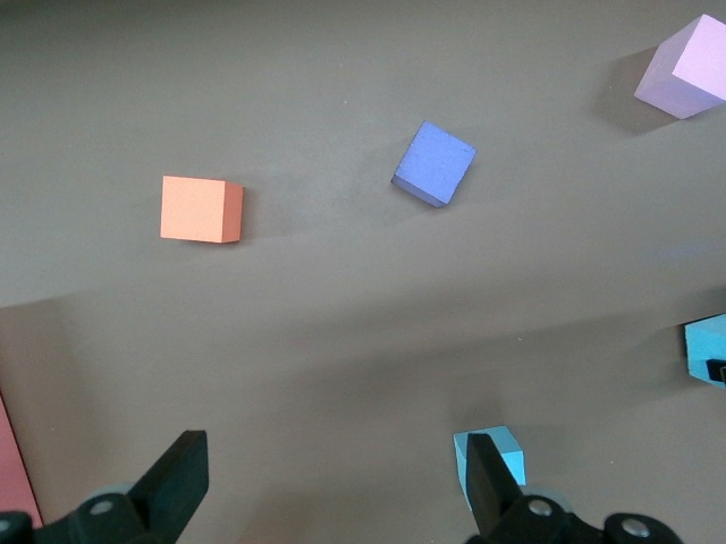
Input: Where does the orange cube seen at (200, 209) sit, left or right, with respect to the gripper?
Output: Left
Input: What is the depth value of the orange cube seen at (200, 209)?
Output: Approx. 41.8 cm
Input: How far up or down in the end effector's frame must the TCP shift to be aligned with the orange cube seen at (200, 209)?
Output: Up 10.4 cm
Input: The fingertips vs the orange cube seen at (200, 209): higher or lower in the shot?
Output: Lower
